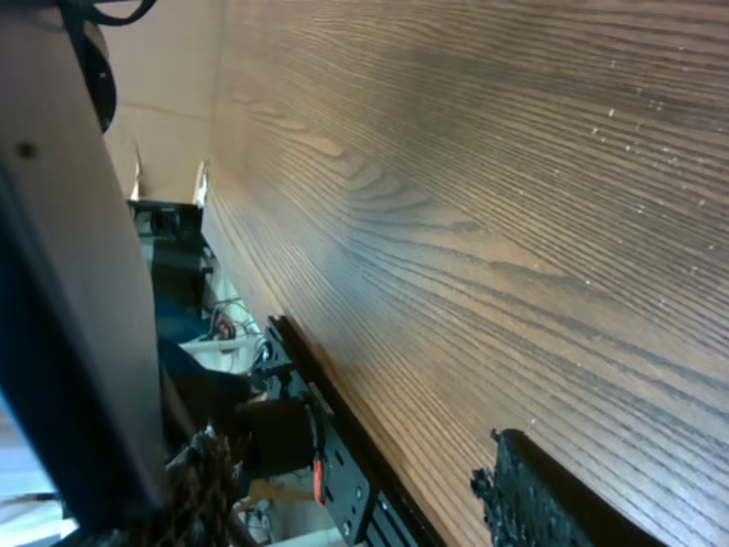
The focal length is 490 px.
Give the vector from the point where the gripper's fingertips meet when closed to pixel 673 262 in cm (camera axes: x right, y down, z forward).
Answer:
(12.8, -3.9, 10.9)

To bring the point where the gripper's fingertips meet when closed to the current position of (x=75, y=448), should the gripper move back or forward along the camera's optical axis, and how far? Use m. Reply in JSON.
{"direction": "back", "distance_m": 0.047}

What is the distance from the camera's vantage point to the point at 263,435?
1.305ft

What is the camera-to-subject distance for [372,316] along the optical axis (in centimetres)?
40.3

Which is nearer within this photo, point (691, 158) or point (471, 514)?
point (691, 158)

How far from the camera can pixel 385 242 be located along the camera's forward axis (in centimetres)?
38.9

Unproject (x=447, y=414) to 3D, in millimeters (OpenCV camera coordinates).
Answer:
(55, 93, 326)

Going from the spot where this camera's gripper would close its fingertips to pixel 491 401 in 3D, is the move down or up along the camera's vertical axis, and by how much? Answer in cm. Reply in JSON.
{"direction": "down", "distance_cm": 4.2}

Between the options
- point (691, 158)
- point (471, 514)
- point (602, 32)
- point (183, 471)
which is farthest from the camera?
point (471, 514)

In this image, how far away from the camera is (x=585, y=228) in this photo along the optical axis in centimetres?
23.9

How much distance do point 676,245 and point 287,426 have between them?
0.318 meters

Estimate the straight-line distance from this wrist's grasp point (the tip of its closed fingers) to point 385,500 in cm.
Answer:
29.7

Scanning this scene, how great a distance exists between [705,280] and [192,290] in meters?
3.885

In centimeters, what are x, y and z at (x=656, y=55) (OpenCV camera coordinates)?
(12.6, -9.4, 20.8)

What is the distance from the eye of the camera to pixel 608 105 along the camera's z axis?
0.228 metres

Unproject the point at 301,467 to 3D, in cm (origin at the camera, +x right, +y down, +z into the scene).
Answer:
(-5.3, 16.4, 41.9)

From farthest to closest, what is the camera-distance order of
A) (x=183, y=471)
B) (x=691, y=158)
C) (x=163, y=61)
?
(x=163, y=61)
(x=691, y=158)
(x=183, y=471)

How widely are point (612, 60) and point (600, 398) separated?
0.522ft

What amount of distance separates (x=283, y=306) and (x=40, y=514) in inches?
76.62

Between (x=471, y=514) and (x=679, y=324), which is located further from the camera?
(x=471, y=514)

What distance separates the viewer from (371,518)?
1.223 feet

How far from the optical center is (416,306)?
13.97 inches

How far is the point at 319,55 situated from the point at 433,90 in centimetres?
19.7

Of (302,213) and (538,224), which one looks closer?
(538,224)

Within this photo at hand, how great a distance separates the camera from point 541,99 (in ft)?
0.855

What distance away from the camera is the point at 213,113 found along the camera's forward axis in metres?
0.820

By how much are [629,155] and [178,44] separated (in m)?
0.731
